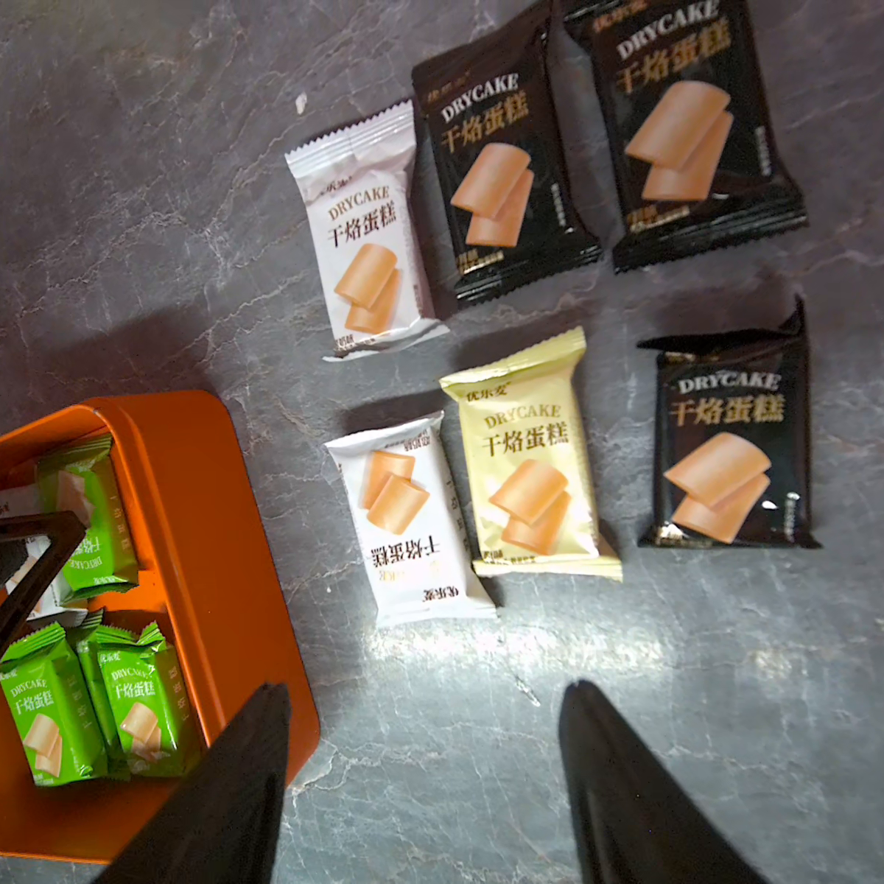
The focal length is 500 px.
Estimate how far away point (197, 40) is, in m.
0.228
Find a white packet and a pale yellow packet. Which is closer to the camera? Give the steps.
White packet: at (424, 584), depth ≈ 20.5 cm
Pale yellow packet: at (518, 407), depth ≈ 18.3 cm
Depths: 18.3 < 20.5
Closer to the camera: pale yellow packet
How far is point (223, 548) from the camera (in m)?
0.222
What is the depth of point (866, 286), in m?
0.155
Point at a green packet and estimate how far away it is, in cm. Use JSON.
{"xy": [41, 679], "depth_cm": 27.2}
